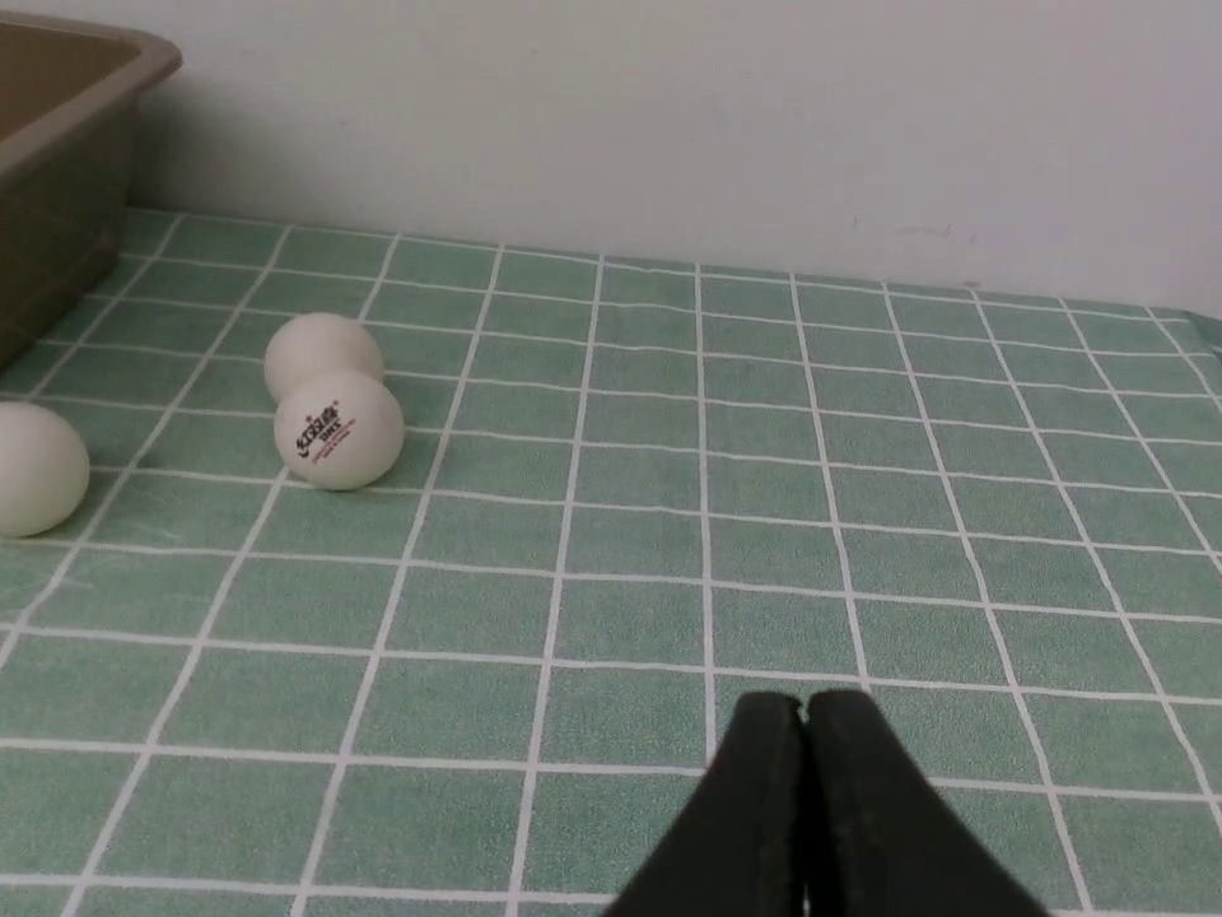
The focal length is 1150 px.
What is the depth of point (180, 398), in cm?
41.6
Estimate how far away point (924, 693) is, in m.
0.344
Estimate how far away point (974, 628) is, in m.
0.371
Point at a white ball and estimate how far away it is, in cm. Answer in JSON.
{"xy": [9, 466], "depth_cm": 32.9}
